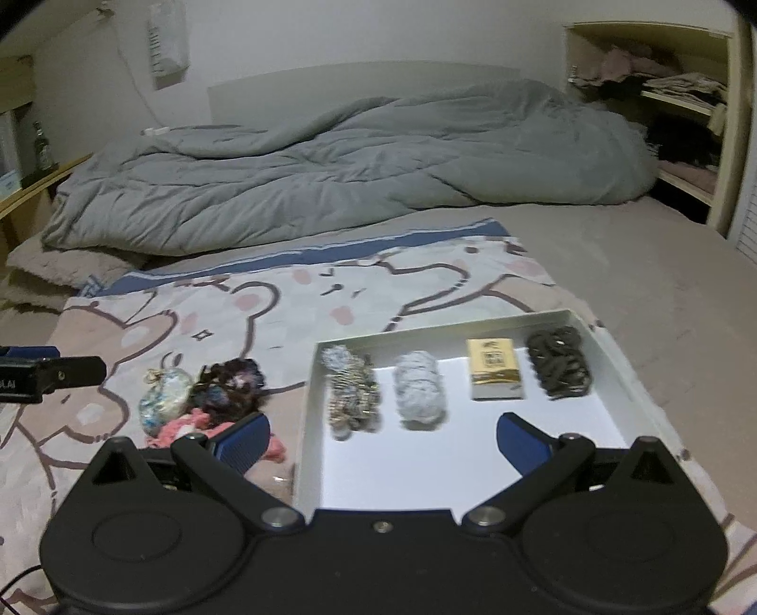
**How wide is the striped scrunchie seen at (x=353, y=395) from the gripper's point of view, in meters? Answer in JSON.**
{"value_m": 0.050}

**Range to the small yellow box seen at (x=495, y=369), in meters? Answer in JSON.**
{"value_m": 0.363}

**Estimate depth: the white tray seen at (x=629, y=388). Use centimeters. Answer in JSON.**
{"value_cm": 29.1}

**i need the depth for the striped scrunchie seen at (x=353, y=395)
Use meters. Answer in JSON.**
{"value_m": 0.347}

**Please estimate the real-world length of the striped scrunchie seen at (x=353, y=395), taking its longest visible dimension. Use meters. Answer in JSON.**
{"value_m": 0.093}

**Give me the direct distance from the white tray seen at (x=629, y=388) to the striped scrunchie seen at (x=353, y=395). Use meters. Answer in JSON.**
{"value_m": 0.283}

